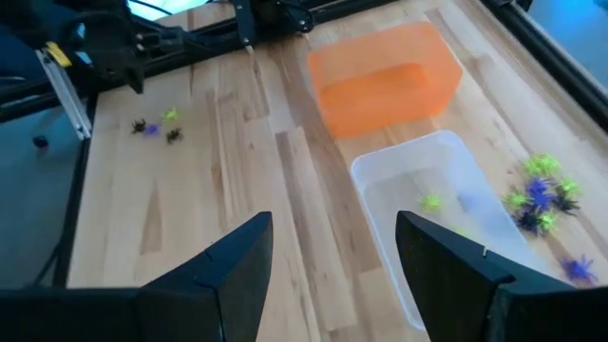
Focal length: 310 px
Would translating the purple spider at column 575, row 267 in the image's +x direction increase its horizontal distance from the gripper? yes
The green spider at column 541, row 166 to the left of the fingertips? no
Along the gripper's pointing axis, does a displacement of 30 centimeters leave the fingertips short of the plane level with the purple spider at column 575, row 267? no
Hey, in this wrist-cam shot, is the green spider at column 541, row 166 down or up from the purple spider at column 575, row 267? up
Looking at this image, if the gripper moves 60 centimeters forward, will the fingertips stop short of the green spider at column 541, row 166? no
